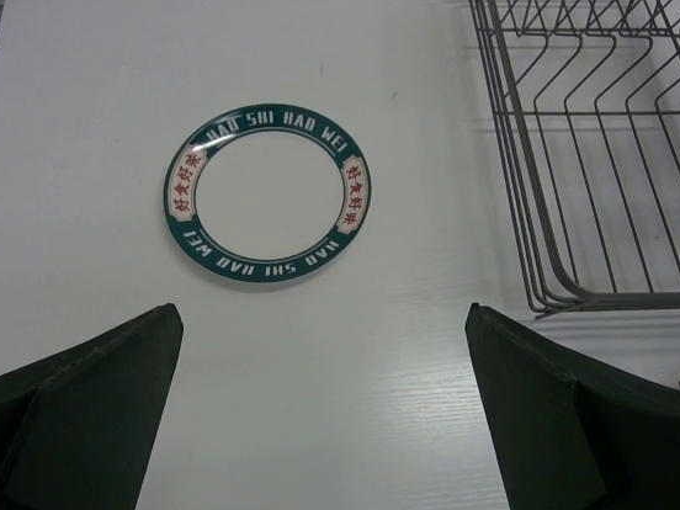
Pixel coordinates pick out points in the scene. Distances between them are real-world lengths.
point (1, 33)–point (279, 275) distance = 416 mm.
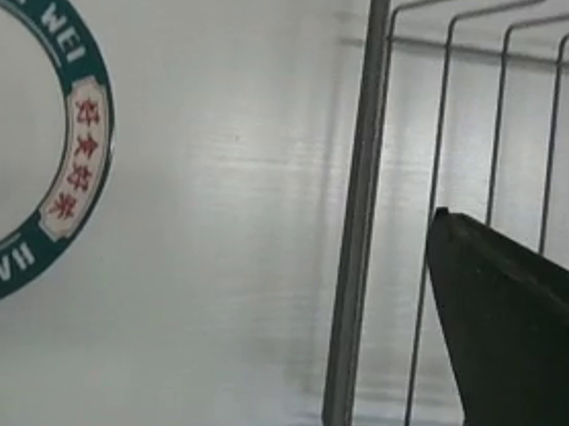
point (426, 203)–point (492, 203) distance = 36 mm.
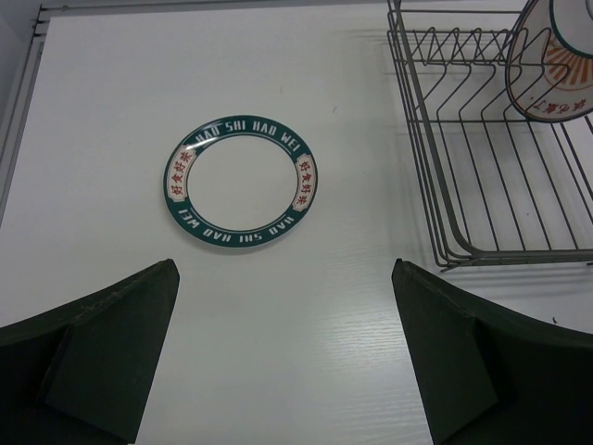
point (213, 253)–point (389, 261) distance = 196 mm.
